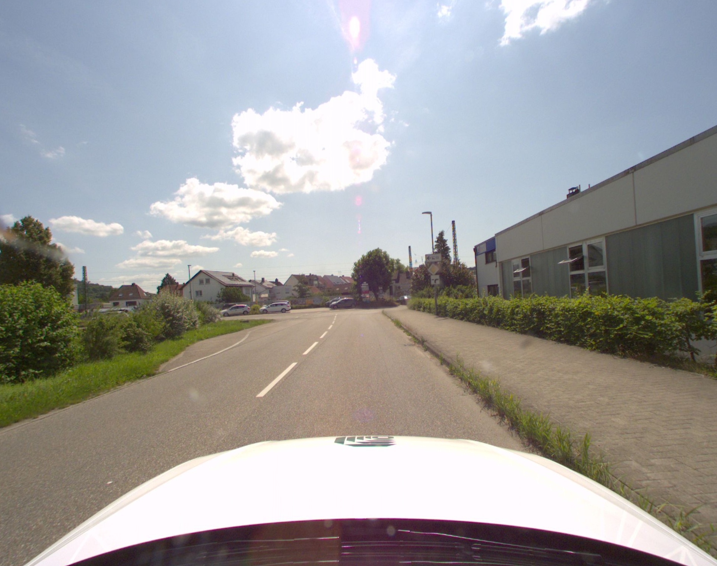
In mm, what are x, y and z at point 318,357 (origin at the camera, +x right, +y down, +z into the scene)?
(-1079, 1988, 9692)

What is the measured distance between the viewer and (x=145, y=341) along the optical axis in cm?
1446

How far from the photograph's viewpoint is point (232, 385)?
22.9 feet

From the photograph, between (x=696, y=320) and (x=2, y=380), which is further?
(x=2, y=380)

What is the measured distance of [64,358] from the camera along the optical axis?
1033 cm

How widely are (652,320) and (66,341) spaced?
13.5 meters

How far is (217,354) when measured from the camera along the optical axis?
12.7 m

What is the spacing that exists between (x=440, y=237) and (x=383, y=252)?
16482 mm

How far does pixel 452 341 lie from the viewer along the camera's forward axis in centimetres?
1042

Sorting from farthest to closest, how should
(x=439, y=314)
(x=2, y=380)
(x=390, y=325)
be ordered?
(x=439, y=314) → (x=390, y=325) → (x=2, y=380)

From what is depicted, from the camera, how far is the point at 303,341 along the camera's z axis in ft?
45.9

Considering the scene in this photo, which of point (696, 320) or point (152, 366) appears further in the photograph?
point (152, 366)

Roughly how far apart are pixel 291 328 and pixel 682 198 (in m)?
19.0

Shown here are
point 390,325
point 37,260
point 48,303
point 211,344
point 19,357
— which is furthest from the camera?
point 37,260

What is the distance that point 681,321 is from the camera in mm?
5756

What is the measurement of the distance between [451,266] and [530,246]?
2298 cm

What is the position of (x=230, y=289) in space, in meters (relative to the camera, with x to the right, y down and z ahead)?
(-28.16, 1.53, 80.03)

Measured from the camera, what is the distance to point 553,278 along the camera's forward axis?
560 inches

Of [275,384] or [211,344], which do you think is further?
[211,344]

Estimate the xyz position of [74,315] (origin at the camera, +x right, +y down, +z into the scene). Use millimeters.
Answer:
(-8624, 995, 11031)

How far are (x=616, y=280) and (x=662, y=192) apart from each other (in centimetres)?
285

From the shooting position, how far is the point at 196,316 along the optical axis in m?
27.3

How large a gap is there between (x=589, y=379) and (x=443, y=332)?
7.48 m
